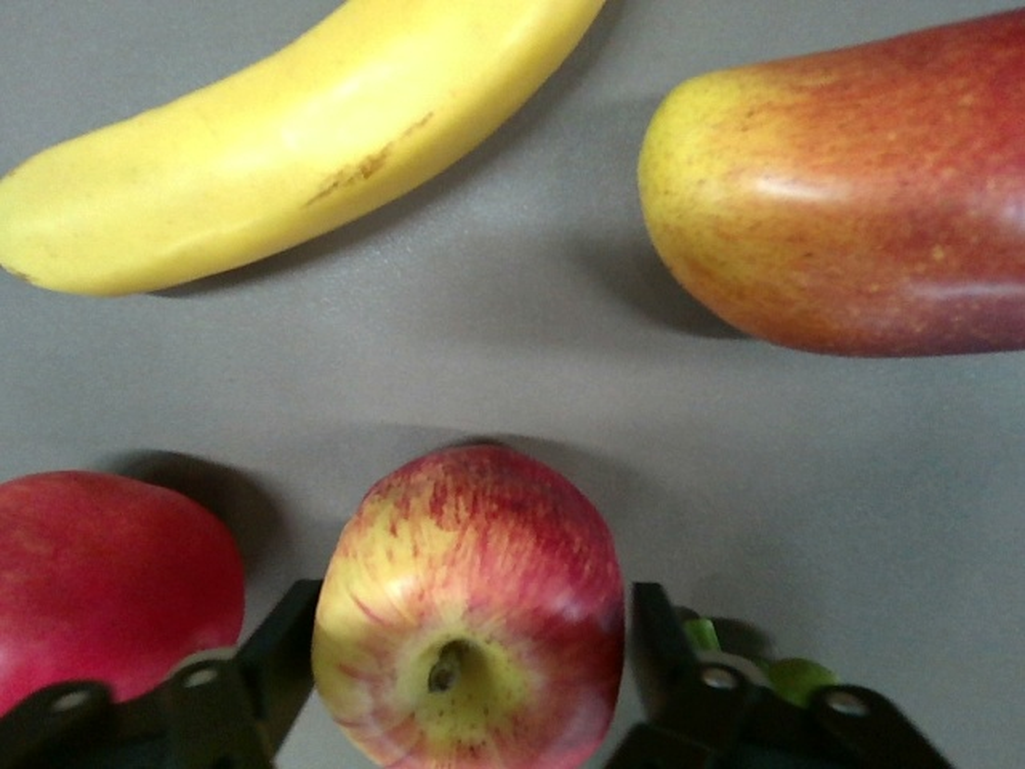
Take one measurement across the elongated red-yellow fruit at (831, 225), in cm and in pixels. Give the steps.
Real size ≈ 5.7 cm
Endpoints: (831, 52), (831, 353)
Size in the image = 353 - 52 = 301 px
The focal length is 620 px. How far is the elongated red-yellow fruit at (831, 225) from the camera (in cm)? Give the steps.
Distance from the camera = focal length * real size / size in the image = 620 * 5.7 / 301 = 11.7 cm
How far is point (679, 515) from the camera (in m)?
0.177
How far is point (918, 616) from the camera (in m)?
0.179
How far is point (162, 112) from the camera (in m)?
0.133
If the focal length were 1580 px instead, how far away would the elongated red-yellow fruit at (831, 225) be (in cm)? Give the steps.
Distance from the camera = focal length * real size / size in the image = 1580 * 5.7 / 301 = 29.9 cm
